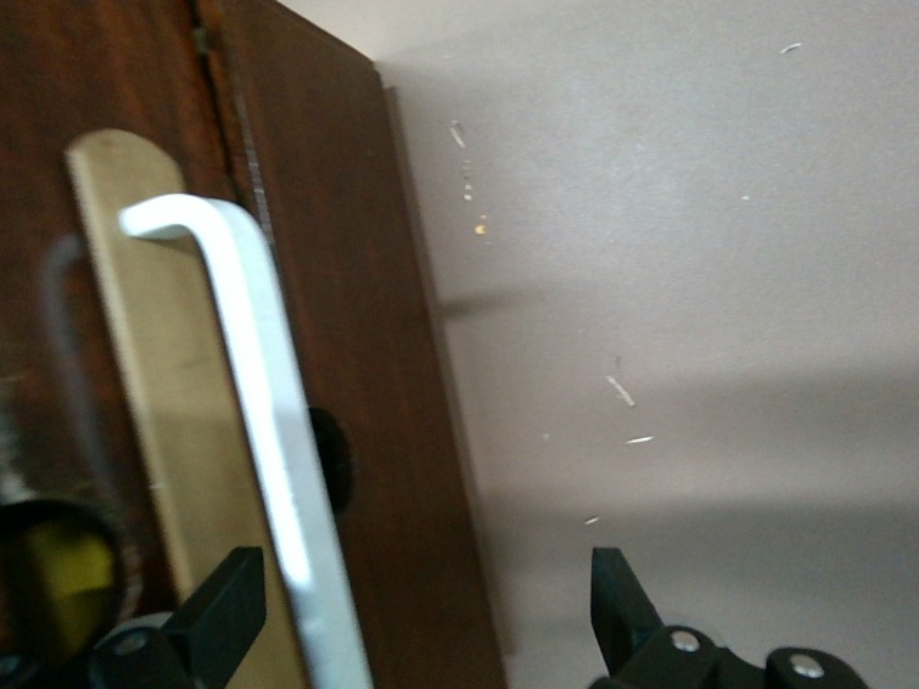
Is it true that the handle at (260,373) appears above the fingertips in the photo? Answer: yes
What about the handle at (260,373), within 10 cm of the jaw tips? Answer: yes
